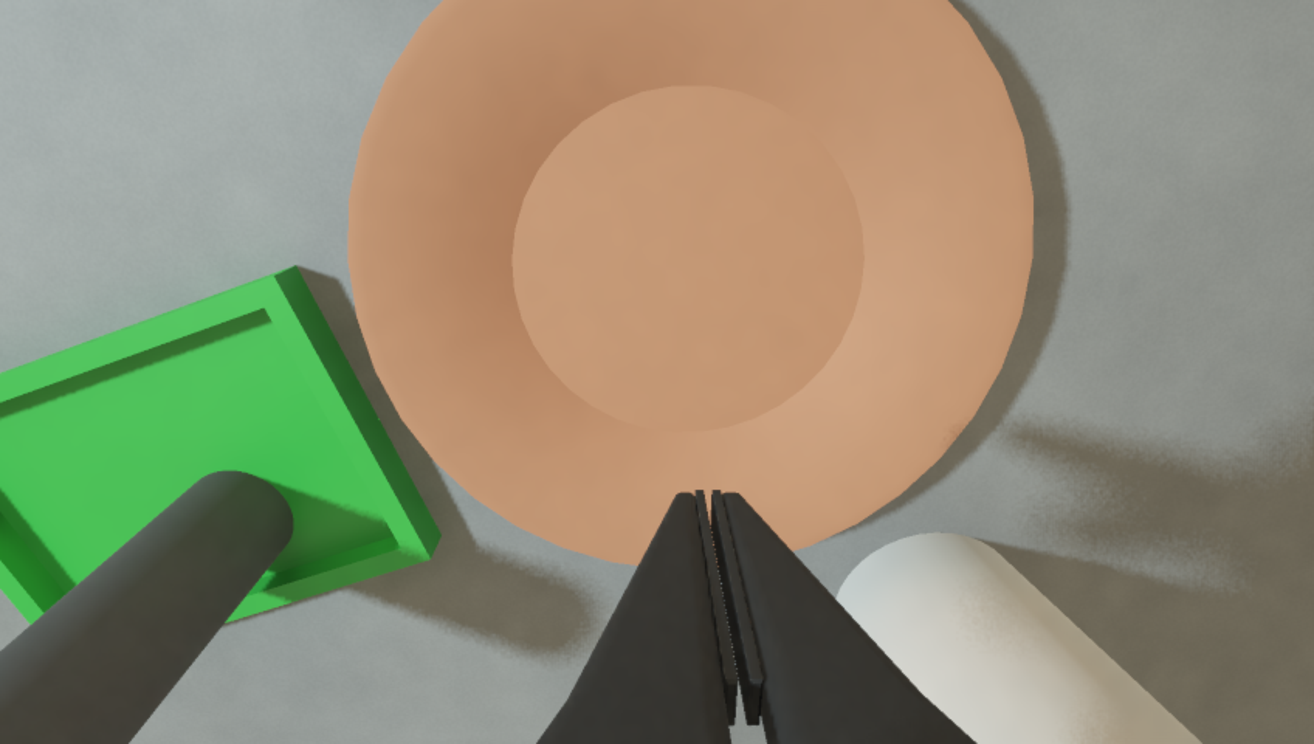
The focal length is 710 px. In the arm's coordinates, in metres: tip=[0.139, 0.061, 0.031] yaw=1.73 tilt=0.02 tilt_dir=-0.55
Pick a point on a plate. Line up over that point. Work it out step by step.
Plate: pixel (688, 254)
Where the gripper would land: (681, 330)
Error right in the picture ≈ 0.001 m
Error up in the picture ≈ 0.017 m
Picture right, in the arm's axes = (cos(yaw), sin(yaw)) = (cos(1.73), sin(1.73)) = (-0.159, 0.987)
Picture up, in the arm's axes = (-sin(yaw), cos(yaw)) = (-0.987, -0.159)
Move = error right × picture right + error up × picture up = 0.001 × (-0.159, 0.987) + 0.017 × (-0.987, -0.159) = (-0.017, -0.002) m
New position = tip + move = (0.139, 0.061) + (-0.017, -0.002) = (0.122, 0.059) m
Distance to move = √((-0.017)² + (-0.002)²) = 0.017 m
Lined up before the move (within 0.02 m)? 0.017 < 0.02, so yes
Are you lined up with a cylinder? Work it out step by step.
Cylinder: pixel (141, 616)
Where the gripper would land: (681, 330)
Error right in the picture ≈ -0.102 m
Error up in the picture ≈ -0.042 m
Picture right, in the arm's axes = (cos(yaw), sin(yaw)) = (cos(1.73), sin(1.73)) = (-0.159, 0.987)
Picture up, in the arm's axes = (-sin(yaw), cos(yaw)) = (-0.987, -0.159)
Move = error right × picture right + error up × picture up = -0.102 × (-0.159, 0.987) + (-0.042) × (-0.987, -0.159) = (0.058, -0.094) m
New position = tip + move = (0.139, 0.061) + (0.058, -0.094) = (0.197, -0.033) m
Distance to move = √(0.058² + (-0.094)²) = 0.110 m
Lined up (within 0.02 m)? 0.110 ≥ 0.02, so no
